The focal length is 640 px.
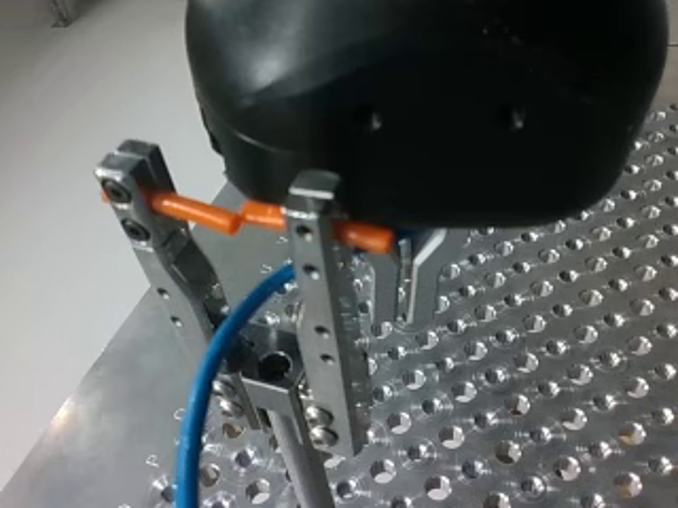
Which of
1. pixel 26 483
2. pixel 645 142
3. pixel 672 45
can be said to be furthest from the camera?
pixel 672 45

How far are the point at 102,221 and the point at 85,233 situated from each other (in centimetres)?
4.7

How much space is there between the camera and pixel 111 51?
6.477 feet

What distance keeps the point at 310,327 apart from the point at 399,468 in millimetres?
161

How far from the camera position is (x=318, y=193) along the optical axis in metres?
0.074

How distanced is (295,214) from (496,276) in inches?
9.19

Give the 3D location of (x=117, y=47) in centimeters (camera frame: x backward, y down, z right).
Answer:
(-198.2, -62.1, -66.5)

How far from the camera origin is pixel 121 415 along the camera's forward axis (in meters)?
0.256

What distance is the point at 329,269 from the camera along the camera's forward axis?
80mm

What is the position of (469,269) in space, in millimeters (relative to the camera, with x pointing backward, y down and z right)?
(-299, 7, 61)

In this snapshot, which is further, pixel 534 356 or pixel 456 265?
pixel 456 265

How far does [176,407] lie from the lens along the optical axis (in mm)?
256

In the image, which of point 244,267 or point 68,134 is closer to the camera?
point 244,267

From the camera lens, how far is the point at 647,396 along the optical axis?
0.788 feet

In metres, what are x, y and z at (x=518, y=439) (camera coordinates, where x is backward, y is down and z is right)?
(-0.235, 0.069, 0.066)

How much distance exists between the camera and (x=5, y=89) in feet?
6.263

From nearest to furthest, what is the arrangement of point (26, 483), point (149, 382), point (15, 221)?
point (26, 483) < point (149, 382) < point (15, 221)

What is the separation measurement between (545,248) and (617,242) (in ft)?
0.108

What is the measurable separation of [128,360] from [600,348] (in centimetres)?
19.7

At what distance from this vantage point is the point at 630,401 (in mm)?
240

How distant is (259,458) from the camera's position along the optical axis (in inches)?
9.29

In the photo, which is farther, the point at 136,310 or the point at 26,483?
the point at 136,310

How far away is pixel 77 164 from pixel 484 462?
5.233ft
